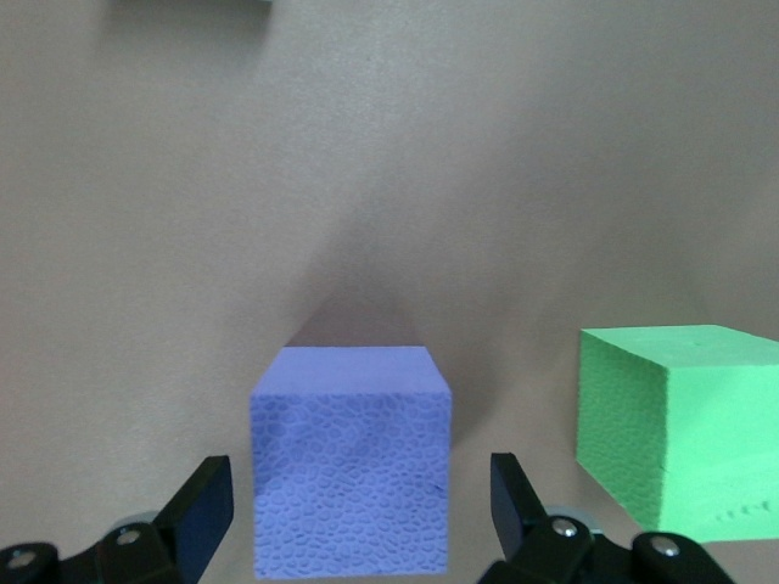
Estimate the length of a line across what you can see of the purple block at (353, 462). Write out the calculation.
Real size: about 5.8 cm
Endpoints: (253, 462), (447, 462)
Apparent size = 447 - 253 = 194 px
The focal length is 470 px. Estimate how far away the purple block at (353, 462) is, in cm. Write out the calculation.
Depth = focal length * real size / apparent size = 470 * 5.8 / 194 = 14.1 cm
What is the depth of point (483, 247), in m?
0.19
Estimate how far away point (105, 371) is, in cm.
19.1
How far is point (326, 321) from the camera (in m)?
0.19
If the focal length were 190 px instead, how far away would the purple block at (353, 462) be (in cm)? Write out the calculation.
Depth = focal length * real size / apparent size = 190 * 5.8 / 194 = 5.7 cm
